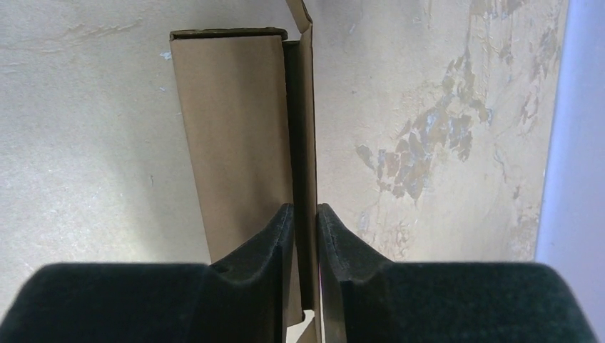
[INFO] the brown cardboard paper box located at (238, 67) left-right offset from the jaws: left 3.0 centimetres
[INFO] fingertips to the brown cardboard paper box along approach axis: 4.6 centimetres
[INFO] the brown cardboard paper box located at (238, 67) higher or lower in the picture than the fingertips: higher
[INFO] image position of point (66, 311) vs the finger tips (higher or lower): lower
